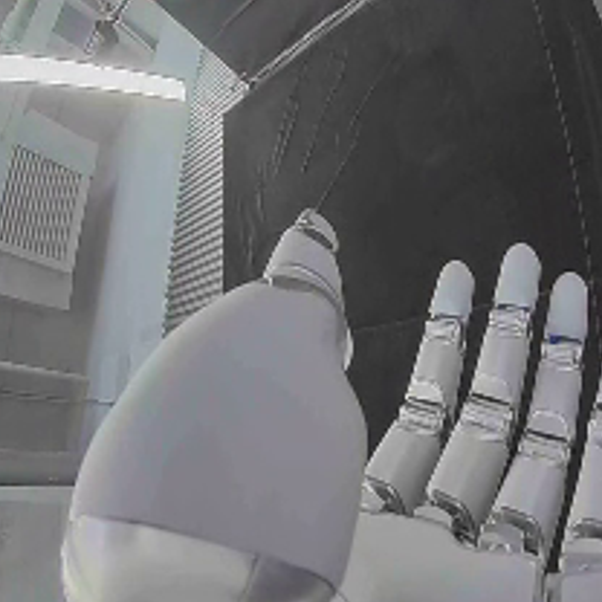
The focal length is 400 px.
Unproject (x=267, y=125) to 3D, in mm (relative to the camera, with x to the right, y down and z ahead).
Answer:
(-107, -436, 1186)

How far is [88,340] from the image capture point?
2014 millimetres

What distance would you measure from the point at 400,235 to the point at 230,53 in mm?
946

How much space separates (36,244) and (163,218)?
76.2 centimetres

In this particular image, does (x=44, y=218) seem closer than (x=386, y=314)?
No

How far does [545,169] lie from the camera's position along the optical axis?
2.163 feet

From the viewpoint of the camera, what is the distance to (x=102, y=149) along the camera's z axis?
217.1 centimetres

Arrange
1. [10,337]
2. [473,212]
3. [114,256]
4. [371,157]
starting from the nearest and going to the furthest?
[473,212]
[371,157]
[10,337]
[114,256]

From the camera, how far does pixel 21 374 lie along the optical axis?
1.73 m

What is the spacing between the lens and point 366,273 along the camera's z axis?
898 millimetres

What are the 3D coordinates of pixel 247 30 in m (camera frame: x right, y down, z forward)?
(-0.200, -0.766, 1.277)

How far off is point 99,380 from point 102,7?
1.84m

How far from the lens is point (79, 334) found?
1.98 m

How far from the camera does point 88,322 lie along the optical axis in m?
2.03

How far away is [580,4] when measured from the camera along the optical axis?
0.59 metres

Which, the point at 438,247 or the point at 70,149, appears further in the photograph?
the point at 70,149

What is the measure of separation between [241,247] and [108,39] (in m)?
0.61

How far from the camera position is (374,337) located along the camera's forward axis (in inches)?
33.90

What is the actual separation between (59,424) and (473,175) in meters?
2.07

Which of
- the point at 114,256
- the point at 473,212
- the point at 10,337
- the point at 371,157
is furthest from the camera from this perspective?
the point at 114,256

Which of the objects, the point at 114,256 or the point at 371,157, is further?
the point at 114,256

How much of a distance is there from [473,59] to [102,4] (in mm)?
2407

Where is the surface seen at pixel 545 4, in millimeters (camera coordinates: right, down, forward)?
(513, -505, 647)
